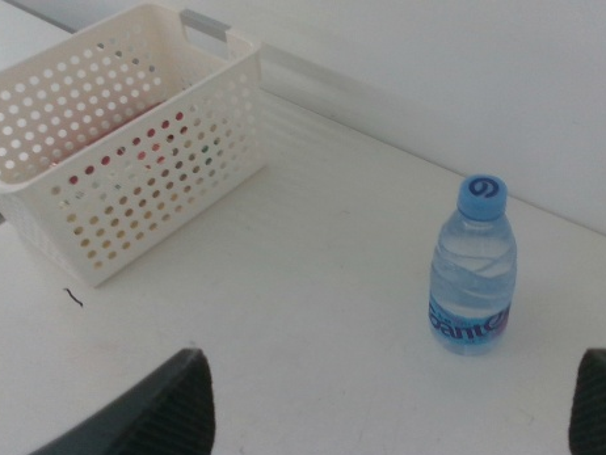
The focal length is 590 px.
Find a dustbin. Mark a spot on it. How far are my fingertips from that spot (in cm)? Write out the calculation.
Where the fingertips would meet: at (393, 393), depth ≈ 11.9 cm
Dustbin: at (113, 144), depth ≈ 47.9 cm
Forward = object depth - fingertip depth = 47.9 - 11.9 = 36.0 cm
Right of the fingertips ≈ -20.5 cm
Down from the fingertips ≈ -10.5 cm
Distance = √(forward² + right² + down²) = √(36.0² + (-20.5)² + (-10.5)²) = 42.7 cm
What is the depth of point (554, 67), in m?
0.499
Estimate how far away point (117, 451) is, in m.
0.079
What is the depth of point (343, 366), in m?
0.492
